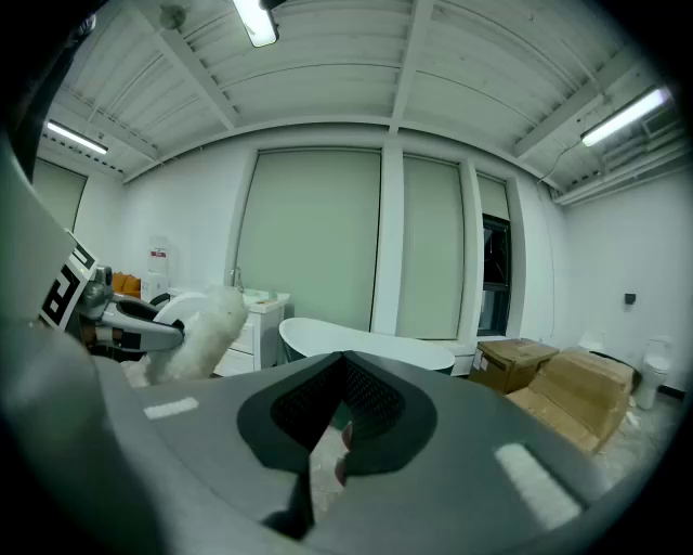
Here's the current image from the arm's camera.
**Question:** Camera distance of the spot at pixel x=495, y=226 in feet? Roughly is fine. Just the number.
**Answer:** 5

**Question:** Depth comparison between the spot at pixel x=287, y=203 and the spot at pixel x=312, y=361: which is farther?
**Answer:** spot at pixel x=287, y=203

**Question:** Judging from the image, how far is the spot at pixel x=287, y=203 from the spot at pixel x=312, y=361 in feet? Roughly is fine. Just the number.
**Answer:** 6

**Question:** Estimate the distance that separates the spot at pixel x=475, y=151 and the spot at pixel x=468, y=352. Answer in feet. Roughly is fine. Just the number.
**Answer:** 8

